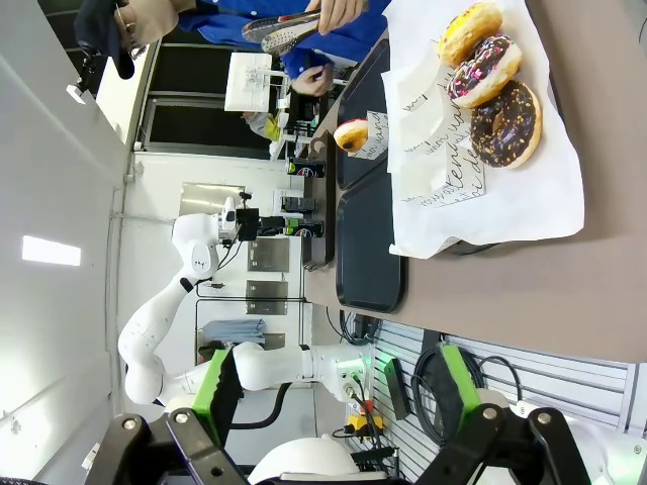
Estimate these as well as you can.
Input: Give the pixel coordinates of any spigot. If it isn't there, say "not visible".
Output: not visible
